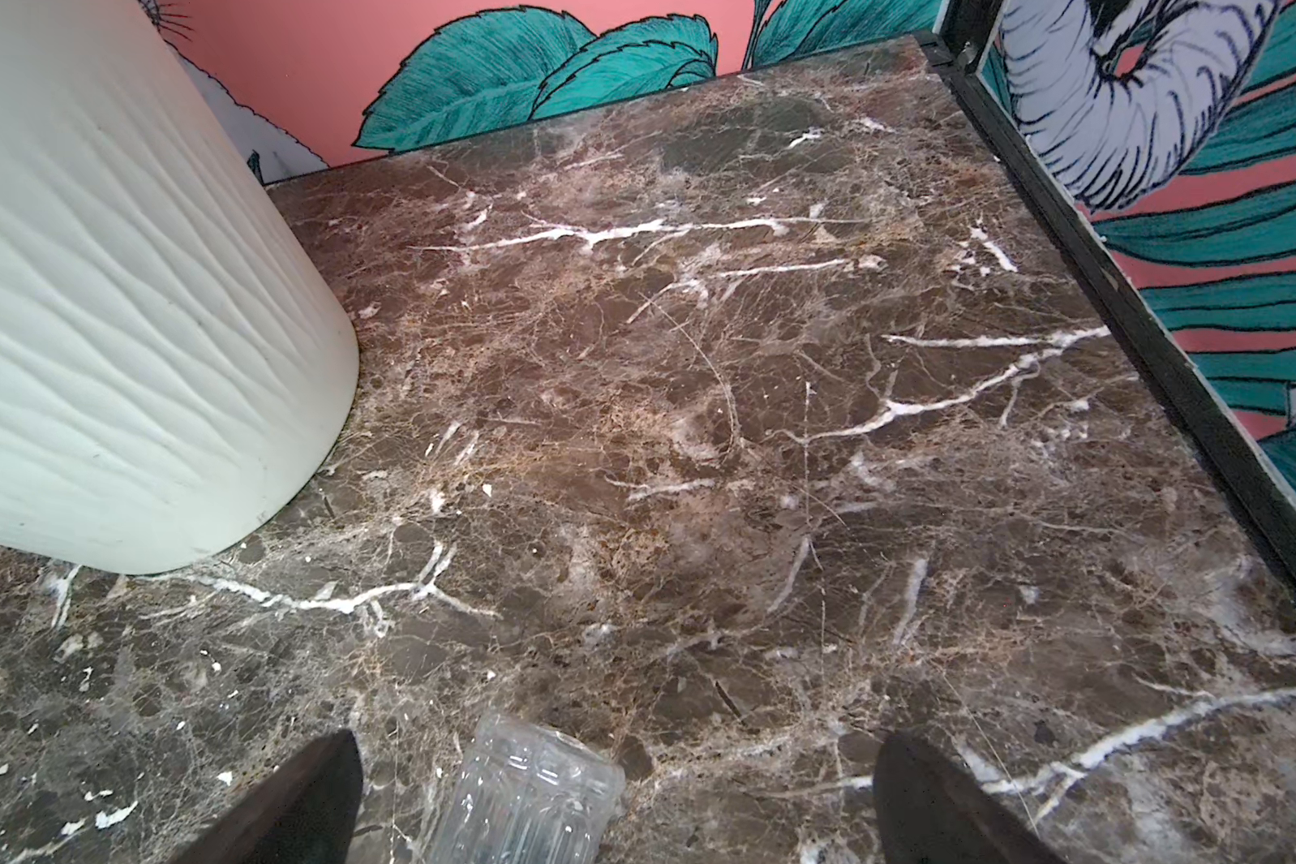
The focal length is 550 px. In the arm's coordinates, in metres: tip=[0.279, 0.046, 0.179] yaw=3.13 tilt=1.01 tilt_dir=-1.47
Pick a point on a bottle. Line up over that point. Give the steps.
Bottle: pixel (534, 801)
Going straight down, the gripper lands at: (672, 787)
Gap right in the image ≈ -0.044 m
Gap up in the image ≈ -0.005 m
Image right, in the arm's axes = (cos(yaw), sin(yaw)) = (cos(3.13), sin(3.13)) = (-1.000, 0.012)
Image up, in the arm's axes = (-sin(yaw), cos(yaw)) = (-0.012, -1.000)
Move = gap right × image right + gap up × image up = -0.044 × (-1.000, 0.012) + (-0.005) × (-0.012, -1.000) = (0.044, 0.004) m
New position = tip + move = (0.279, 0.046) + (0.044, 0.004) = (0.323, 0.050) m
Length of the move = √(0.044² + 0.004²) = 0.044 m
Already lined up (within 0.02 m)? 0.044 ≥ 0.02, so no
